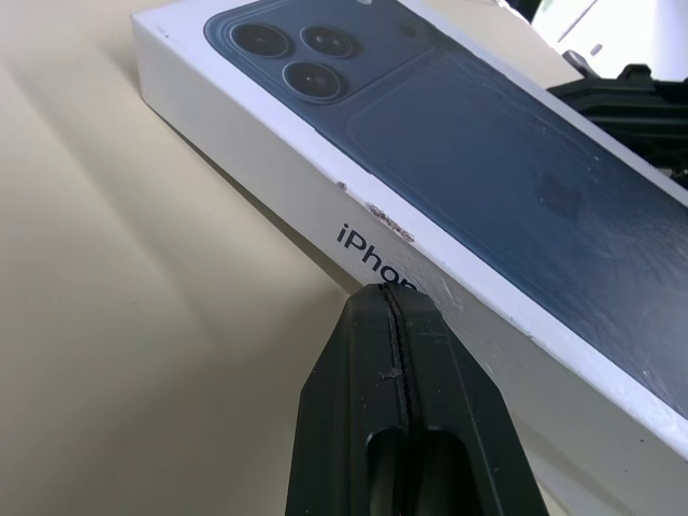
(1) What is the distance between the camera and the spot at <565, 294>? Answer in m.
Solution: 0.093 metres
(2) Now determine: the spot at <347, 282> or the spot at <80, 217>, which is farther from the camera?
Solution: the spot at <347, 282>
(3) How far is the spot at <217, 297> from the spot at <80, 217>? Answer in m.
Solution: 0.036 metres
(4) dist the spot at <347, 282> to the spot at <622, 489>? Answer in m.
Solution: 0.079 metres
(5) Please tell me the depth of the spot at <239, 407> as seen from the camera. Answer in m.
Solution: 0.088 metres
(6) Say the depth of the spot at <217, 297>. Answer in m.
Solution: 0.098 metres
